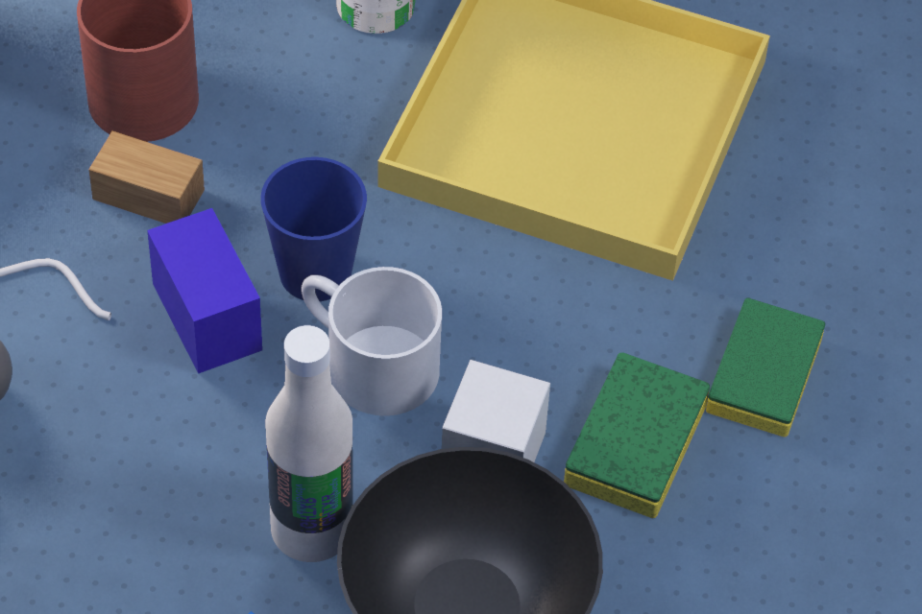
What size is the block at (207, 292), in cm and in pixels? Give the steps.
Real span: about 11.6 cm
Opposite edges: (171, 221), (240, 358)
Span in pixels = sqrt((240 - 171)^2 + (358 - 221)^2) = 153 px
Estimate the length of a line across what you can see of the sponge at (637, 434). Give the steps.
Real span: about 7.7 cm
Opposite edges: (590, 413), (684, 455)
Span in pixels = sqrt((684 - 590)^2 + (455 - 413)^2) = 103 px
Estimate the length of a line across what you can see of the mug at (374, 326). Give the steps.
Real span: about 11.1 cm
Opposite edges: (367, 269), (386, 416)
Span in pixels = sqrt((386 - 367)^2 + (416 - 269)^2) = 148 px
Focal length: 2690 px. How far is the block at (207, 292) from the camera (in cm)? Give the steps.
Depth = focal length * real span / span in pixels = 2690 * 11.6 / 153 = 203.9 cm
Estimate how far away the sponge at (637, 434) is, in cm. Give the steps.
Depth = focal length * real span / span in pixels = 2690 * 7.7 / 103 = 201.1 cm
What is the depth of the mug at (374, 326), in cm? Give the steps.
Depth = focal length * real span / span in pixels = 2690 * 11.1 / 148 = 201.8 cm
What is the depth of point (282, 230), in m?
2.01
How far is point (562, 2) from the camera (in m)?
2.28
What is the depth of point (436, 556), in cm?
195.1
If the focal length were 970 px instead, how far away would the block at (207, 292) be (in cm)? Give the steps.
Depth = focal length * real span / span in pixels = 970 * 11.6 / 153 = 73.5 cm
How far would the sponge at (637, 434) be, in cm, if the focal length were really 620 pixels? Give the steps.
Depth = focal length * real span / span in pixels = 620 * 7.7 / 103 = 46.3 cm
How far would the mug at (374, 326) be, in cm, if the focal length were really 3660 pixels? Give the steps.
Depth = focal length * real span / span in pixels = 3660 * 11.1 / 148 = 274.5 cm
